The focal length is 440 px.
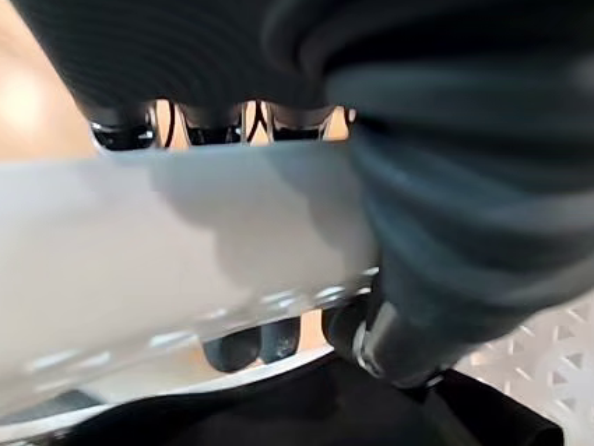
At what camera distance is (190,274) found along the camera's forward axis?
70 millimetres

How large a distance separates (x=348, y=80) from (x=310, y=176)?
0.073 ft

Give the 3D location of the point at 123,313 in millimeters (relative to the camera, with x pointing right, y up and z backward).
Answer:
(-28, -14, -66)

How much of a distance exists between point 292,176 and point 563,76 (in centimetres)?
4.3

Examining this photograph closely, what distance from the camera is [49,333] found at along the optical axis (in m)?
0.061

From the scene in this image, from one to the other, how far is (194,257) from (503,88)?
4.8 centimetres

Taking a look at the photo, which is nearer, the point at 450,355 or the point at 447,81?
the point at 447,81

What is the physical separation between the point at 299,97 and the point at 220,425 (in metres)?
0.091

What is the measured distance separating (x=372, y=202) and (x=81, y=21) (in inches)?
1.92

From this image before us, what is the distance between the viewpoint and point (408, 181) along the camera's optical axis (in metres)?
0.066

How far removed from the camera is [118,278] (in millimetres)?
65

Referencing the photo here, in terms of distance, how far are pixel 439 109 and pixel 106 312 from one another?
2.16 inches

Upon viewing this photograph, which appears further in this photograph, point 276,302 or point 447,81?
point 276,302

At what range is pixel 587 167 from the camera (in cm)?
5.3

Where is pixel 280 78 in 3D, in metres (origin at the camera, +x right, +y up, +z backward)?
(-0.003, 0.022, -0.072)

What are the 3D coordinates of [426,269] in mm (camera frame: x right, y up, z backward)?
(21, -8, -71)

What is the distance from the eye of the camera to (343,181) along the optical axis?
0.084 meters

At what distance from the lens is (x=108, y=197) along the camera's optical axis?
6.5cm

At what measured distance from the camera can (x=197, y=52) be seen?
6.6cm

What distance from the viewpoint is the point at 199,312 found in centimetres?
7.2

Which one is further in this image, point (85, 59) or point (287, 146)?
point (287, 146)
